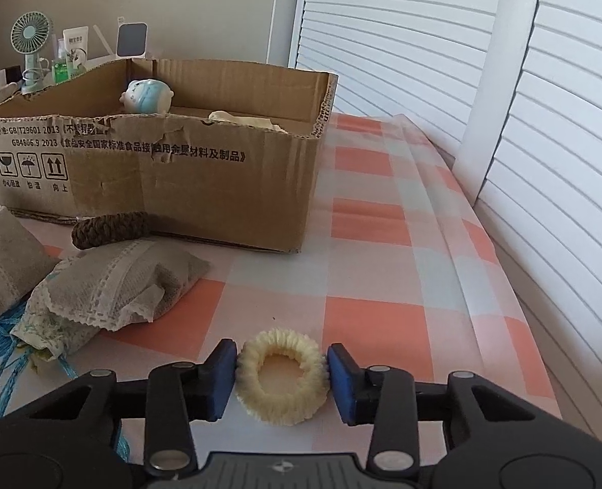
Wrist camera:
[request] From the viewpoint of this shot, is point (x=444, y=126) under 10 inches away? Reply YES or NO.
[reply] NO.
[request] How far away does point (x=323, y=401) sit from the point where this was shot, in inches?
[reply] About 5.3 inches.
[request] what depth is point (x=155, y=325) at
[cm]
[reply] About 17.2 centimeters.
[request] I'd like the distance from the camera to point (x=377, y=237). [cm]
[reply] About 25.6 centimeters.
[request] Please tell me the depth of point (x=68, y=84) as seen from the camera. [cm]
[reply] About 29.2 centimeters.
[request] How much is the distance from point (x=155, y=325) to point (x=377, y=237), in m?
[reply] About 0.156 meters.
